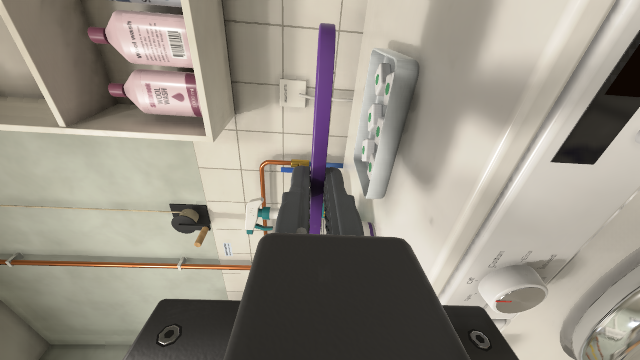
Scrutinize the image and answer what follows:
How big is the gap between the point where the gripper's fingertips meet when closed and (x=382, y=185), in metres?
0.214

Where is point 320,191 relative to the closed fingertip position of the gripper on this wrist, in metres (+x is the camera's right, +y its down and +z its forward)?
(0.003, 0.009, -0.012)

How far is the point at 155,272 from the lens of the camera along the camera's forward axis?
1.182m

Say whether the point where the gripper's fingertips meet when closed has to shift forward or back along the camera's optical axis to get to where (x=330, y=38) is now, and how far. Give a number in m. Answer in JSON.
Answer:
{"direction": "back", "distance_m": 0.041}

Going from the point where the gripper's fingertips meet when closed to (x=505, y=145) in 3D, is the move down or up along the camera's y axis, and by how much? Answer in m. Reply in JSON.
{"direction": "up", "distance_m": 0.021}

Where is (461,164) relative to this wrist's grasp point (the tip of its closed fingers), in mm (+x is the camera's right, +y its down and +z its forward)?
(117, -11, 30)

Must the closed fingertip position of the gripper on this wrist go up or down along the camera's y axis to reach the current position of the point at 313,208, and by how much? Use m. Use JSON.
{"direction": "down", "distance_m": 0.020}

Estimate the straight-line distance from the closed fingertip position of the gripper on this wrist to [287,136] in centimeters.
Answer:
67.0

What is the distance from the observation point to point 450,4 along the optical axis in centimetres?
22.6

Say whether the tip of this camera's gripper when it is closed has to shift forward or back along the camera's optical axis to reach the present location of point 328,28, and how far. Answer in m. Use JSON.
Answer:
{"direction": "back", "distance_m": 0.038}

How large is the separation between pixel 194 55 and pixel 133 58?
0.171 meters

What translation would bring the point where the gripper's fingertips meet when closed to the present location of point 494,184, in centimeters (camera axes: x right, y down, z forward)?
(12.8, 0.5, 0.8)

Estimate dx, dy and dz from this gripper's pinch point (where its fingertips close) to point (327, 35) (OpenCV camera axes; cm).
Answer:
(0.6, -7.4, -4.0)

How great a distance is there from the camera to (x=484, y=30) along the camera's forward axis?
0.180 m

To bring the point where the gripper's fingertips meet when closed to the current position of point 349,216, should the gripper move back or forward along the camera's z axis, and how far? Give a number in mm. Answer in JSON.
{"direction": "back", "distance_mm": 56}

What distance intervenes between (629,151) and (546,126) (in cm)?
6.4

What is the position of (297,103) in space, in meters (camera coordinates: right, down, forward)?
(-0.068, -0.232, 0.745)

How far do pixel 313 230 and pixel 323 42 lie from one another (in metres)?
0.115

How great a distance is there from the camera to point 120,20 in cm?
50.7

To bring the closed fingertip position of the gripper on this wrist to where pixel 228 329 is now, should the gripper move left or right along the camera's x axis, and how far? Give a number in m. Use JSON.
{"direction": "left", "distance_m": 0.017}
